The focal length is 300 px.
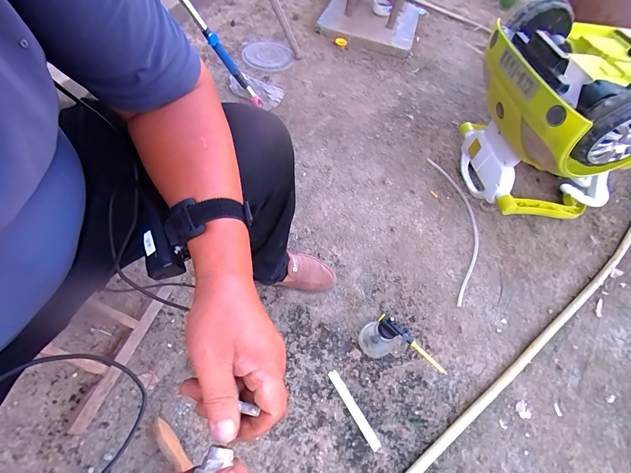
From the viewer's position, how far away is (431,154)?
1110mm

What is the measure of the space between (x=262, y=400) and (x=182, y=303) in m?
0.604

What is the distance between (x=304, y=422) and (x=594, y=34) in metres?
1.109

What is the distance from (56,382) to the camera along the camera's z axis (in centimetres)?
62.9

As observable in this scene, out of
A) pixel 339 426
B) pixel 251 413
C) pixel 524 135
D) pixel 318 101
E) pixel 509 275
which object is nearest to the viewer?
pixel 251 413

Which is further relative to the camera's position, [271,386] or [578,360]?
[578,360]

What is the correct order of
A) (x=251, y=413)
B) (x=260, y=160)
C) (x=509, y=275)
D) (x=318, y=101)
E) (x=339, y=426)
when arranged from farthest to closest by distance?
(x=318, y=101), (x=509, y=275), (x=339, y=426), (x=260, y=160), (x=251, y=413)

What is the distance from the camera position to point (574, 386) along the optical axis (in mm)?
701

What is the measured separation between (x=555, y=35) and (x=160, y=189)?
35.14 inches

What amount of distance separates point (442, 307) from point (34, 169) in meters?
0.825

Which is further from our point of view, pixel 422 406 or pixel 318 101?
pixel 318 101

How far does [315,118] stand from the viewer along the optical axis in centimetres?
125.3

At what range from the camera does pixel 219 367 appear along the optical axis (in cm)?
22.4

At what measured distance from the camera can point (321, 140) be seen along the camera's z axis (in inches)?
46.04

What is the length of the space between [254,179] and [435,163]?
849 millimetres

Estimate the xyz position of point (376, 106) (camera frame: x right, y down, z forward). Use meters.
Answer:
(0.271, -0.574, 1.324)

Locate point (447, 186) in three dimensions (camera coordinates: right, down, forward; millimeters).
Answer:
(452, -171, 1028)

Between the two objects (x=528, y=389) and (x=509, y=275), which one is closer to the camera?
(x=528, y=389)

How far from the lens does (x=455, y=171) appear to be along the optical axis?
41.75 inches

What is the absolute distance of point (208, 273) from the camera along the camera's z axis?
26.4cm

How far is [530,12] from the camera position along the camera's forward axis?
0.731 meters

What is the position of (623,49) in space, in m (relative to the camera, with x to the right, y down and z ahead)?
(0.713, -0.433, 0.695)

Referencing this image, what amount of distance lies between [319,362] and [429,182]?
697 millimetres
